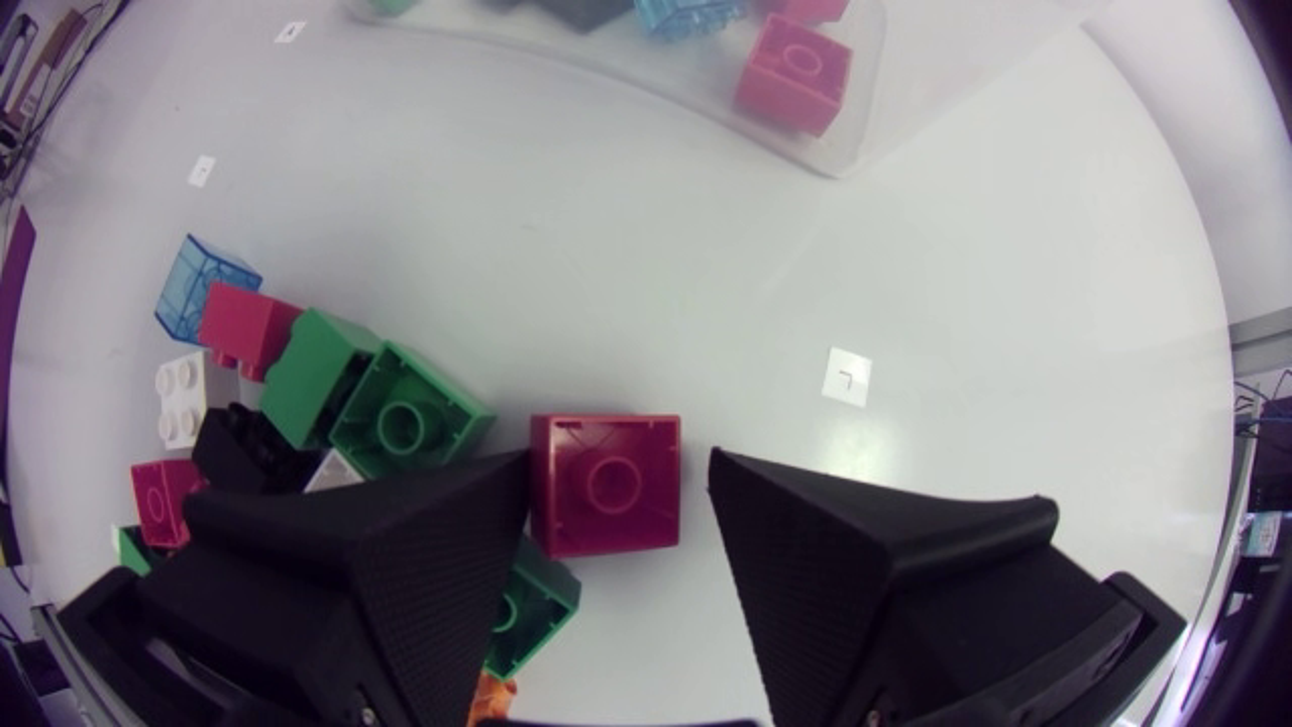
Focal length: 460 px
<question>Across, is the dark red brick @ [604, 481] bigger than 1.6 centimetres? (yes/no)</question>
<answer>Yes.</answer>
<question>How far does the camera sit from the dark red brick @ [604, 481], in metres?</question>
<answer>The depth is 0.108 metres.</answer>
